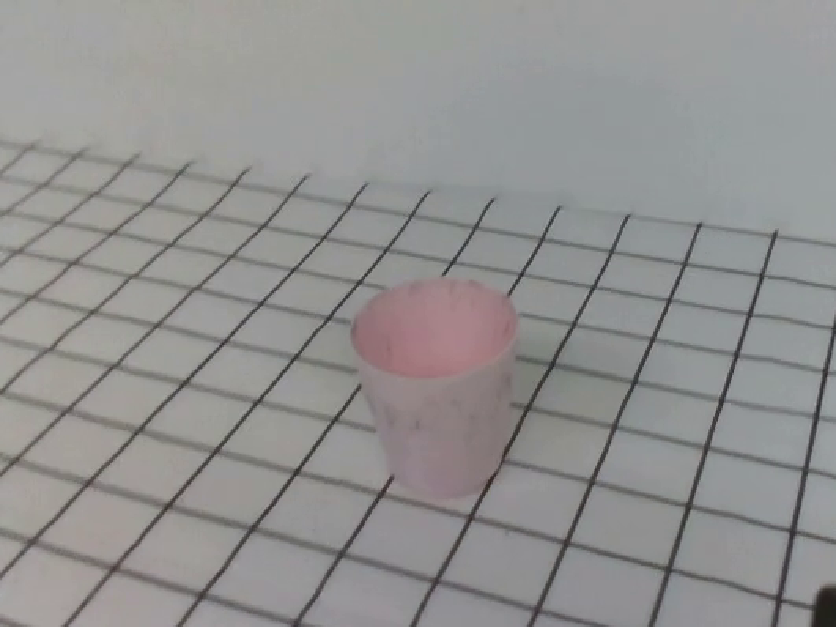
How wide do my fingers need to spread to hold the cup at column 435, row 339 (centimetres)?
6.9
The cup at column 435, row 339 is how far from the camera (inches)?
18.8
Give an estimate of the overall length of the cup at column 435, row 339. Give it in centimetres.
10.9
